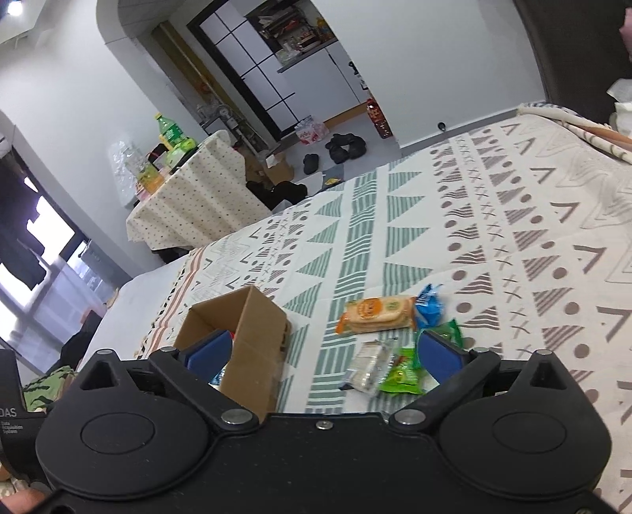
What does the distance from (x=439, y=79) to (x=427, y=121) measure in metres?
0.249

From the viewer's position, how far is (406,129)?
141.5cm

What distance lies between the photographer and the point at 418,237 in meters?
0.415

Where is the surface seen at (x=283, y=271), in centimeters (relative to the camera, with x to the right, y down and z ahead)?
(-7.9, 2.2, 56.1)

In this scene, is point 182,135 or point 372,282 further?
point 182,135

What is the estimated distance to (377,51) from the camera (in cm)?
112.9

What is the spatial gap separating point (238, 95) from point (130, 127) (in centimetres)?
174.0

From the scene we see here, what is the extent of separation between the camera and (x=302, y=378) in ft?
1.164

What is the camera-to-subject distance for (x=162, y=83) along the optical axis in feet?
5.017

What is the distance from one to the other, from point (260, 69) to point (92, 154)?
6.840 feet

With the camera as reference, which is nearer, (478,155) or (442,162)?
(478,155)

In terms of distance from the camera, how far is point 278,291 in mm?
520

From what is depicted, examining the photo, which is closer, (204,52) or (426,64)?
(426,64)

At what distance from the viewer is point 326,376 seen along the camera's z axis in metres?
0.339

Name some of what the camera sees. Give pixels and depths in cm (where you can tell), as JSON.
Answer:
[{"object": "dark headboard", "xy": [572, 51]}, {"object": "dotted cloth", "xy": [189, 197], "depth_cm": 96.1}, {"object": "bedspread", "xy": [513, 237], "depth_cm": 31.1}, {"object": "box", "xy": [256, 336], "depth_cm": 35.5}]

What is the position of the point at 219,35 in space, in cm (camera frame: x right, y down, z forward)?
(-116.2, -247.7, 240.3)

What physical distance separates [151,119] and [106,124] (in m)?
0.378

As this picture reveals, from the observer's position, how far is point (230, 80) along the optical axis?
2.795 metres
